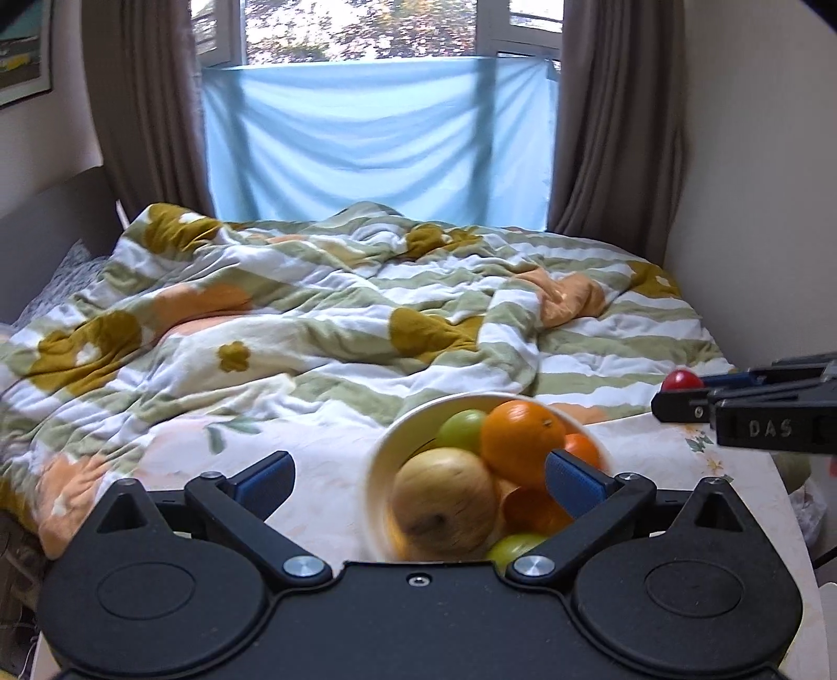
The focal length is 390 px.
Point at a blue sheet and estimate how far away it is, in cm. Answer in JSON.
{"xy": [449, 140], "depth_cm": 118.7}
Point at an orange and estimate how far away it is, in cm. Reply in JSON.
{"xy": [521, 433], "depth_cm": 22.3}
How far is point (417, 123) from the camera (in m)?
1.150
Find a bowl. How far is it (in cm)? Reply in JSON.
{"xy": [411, 435], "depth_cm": 30.1}
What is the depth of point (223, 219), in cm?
131.5
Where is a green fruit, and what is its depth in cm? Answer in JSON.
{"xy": [460, 430], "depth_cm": 27.1}
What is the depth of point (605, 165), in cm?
103.3
